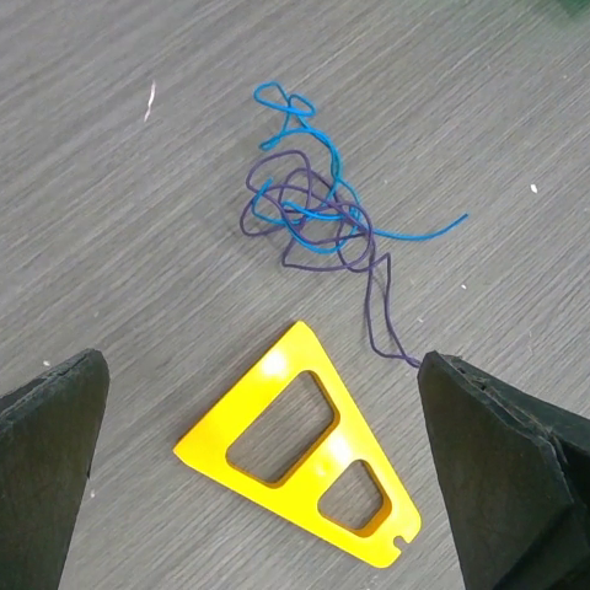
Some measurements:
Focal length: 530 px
left or right of the jaws: the yellow triangle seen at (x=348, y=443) right
After a 6cm push forward along its pointing axis, is the end effector still shy of the yellow triangle? (Y/N) N
